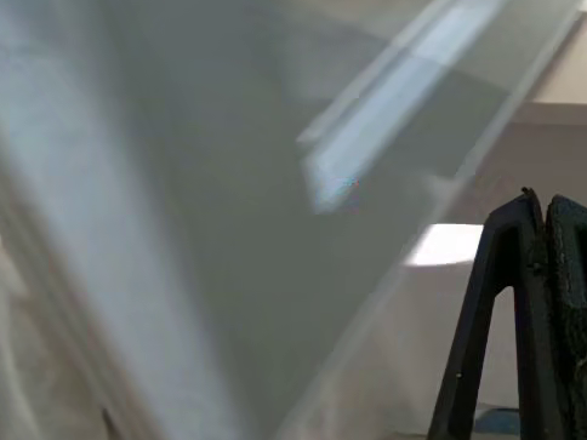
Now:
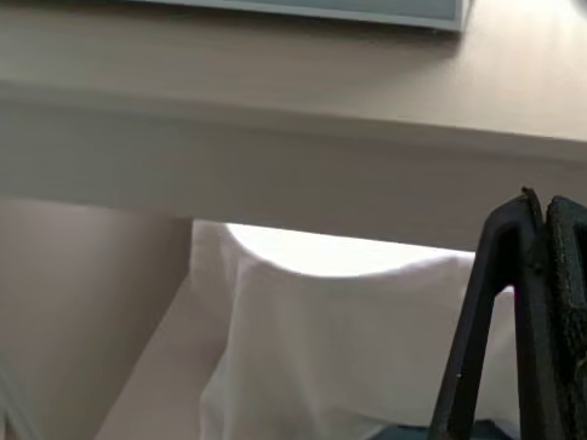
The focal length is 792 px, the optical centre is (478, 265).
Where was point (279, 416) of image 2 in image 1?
[378, 408]
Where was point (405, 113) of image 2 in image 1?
[535, 94]
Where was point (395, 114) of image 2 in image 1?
[525, 96]
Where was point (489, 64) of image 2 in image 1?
out of view
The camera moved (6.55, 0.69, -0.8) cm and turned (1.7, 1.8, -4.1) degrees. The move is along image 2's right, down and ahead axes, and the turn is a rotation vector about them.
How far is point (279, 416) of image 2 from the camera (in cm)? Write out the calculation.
In image 1: (378, 408)
Lens distortion: small
With the camera's turn undone = (378, 408) rotated by (-1.7, -1.8, 4.1) degrees = (341, 425)
Parallax in x = 341 - 279 = 62 px
Pixels from centre = 341 - 478 = -137 px
Depth = (focal length * move right - pixels from centre * move ahead) / parallax = (792 * 6.55 - (-137) * (-0.8)) / 62 = (5187.6 - 109.6) / 62 = 5078 / 62 = 81.9 cm
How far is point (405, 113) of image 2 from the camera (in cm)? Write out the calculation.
In image 1: (535, 94)
Lens distortion: small
With the camera's turn undone = (535, 94) rotated by (-1.7, -1.8, 4.1) degrees = (521, 122)
Parallax in x = 521 - 405 = 116 px
Pixels from centre = 521 - 478 = 43 px
Depth = (focal length * move right - pixels from centre * move ahead) / parallax = (792 * 6.55 - 43 * (-0.8)) / 116 = (5187.6 - (-34.4)) / 116 = 5222 / 116 = 45.0 cm
